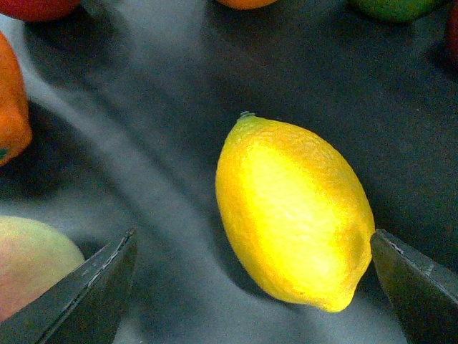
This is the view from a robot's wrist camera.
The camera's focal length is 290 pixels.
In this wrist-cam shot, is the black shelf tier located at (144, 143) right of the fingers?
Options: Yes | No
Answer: No
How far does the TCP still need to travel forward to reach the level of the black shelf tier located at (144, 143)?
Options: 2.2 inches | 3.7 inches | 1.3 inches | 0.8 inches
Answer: 3.7 inches
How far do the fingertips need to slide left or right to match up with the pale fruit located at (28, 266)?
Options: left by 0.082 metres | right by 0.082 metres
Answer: left by 0.082 metres
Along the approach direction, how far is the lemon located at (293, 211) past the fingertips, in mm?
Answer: 9 millimetres.
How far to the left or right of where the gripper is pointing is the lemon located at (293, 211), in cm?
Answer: Right by 1.6 centimetres.
